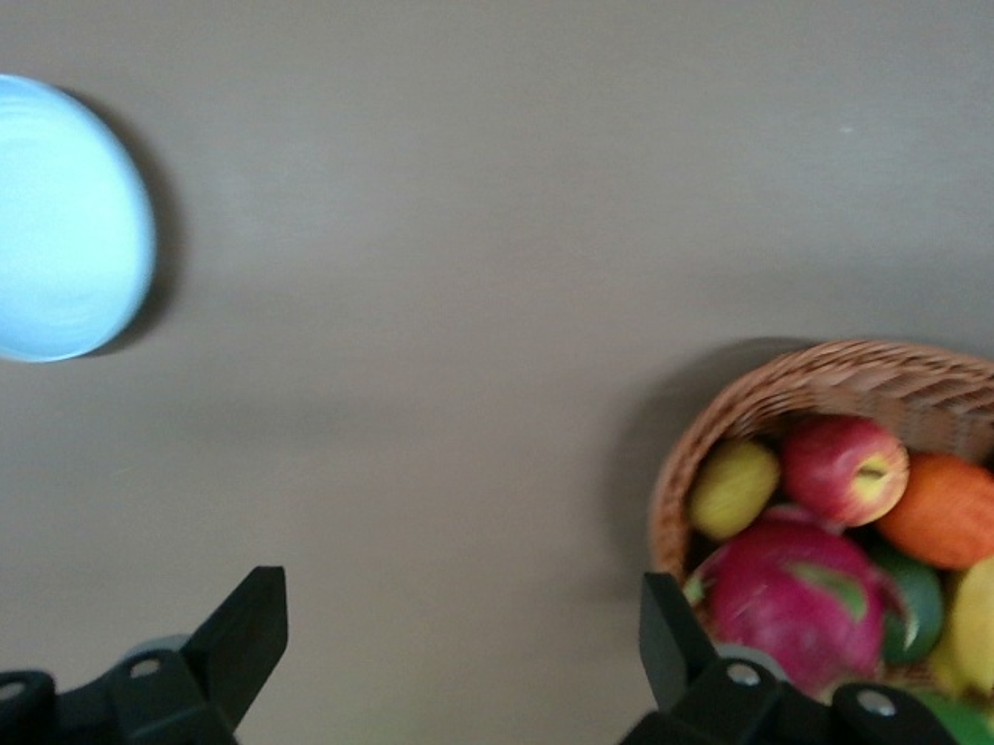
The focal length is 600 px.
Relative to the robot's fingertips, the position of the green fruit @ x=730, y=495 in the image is higher.
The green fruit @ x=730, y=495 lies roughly 26.9 cm from the fingertips.
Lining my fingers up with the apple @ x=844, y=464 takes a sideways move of 21.9 cm to the right.
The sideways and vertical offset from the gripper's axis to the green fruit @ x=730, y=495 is 15.6 cm to the right and 3.1 cm down.
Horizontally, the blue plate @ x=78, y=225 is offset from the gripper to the left.
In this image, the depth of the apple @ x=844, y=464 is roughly 36.6 cm.
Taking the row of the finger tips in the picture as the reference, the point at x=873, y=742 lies below it.
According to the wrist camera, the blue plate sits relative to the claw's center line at 15.0 cm up.
